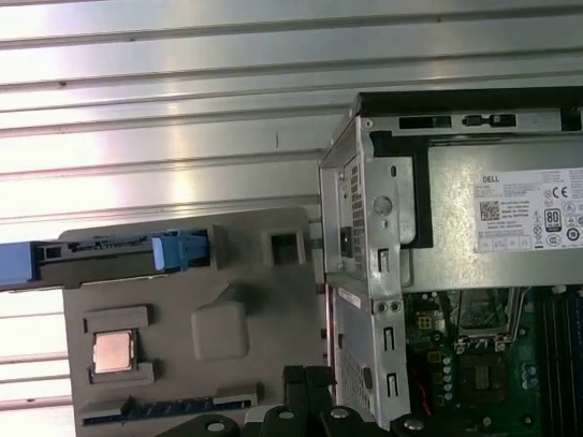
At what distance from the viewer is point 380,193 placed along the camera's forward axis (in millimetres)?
210

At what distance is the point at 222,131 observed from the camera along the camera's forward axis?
381 millimetres

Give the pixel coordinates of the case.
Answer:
[366, 282]

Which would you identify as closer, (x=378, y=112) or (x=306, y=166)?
(x=378, y=112)

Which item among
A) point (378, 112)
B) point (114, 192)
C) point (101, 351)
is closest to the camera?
point (378, 112)

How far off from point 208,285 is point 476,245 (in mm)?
223

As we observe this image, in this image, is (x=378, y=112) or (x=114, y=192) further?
(x=114, y=192)

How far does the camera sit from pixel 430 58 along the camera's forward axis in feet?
1.296

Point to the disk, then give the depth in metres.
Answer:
(98, 260), 0.218 metres

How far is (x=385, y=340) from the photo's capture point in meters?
0.206

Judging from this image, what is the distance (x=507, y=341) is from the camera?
14.30 inches

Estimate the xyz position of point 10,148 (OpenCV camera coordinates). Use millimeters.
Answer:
(-252, -63, 371)

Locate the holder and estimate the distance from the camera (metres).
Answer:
[215,329], 0.228 metres

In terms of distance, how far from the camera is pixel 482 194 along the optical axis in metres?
0.226

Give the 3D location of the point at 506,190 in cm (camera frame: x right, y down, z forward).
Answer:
(11.3, -1.5, 22.7)

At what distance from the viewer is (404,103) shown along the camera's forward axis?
0.703ft

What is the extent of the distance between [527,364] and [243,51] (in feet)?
1.216

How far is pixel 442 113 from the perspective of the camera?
21.8 centimetres

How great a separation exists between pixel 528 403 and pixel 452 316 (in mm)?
100

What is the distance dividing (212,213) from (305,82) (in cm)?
14.5
